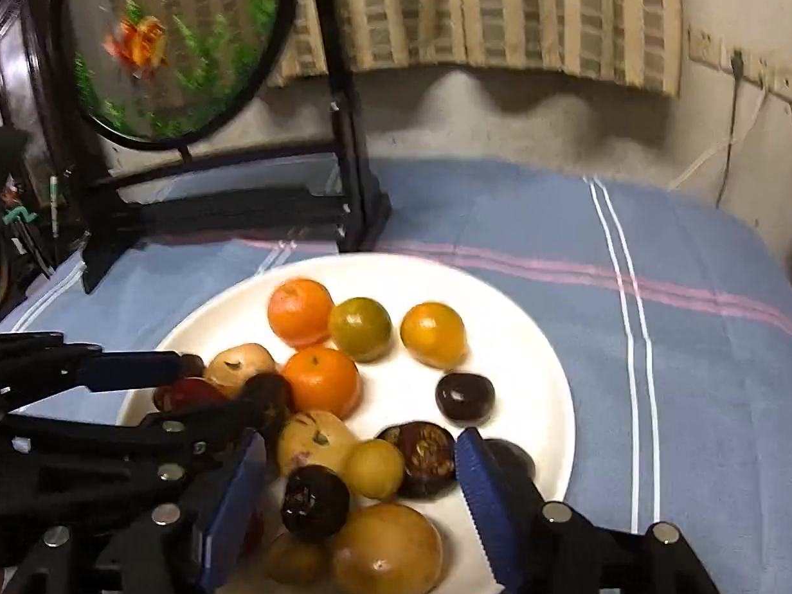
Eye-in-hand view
Using top-left origin pixel coordinates, which of the yellow fruit near (432, 332) or the small dark fruit near (315, 509) has the maximum vertical coordinate?
Answer:
the small dark fruit
Suppose the picture is drawn on a screen starting at its top row. Which shows up first, the small dark fruit near (315, 509) or the yellow fruit near (432, 332)?
Answer:
the yellow fruit
First claim: the yellow fruit near (432, 332) is not nearer the camera than the small dark fruit near (315, 509). Second claim: the small dark fruit near (315, 509) is not nearer the camera than the yellow fruit near (432, 332). Which is mistaken, the second claim or the first claim?
Answer:
the second claim
If a second camera were placed far out along the first camera's view direction, facing back at it, which object would it see as closer, the small dark fruit near (315, 509) or the yellow fruit near (432, 332)?
Answer:
the yellow fruit
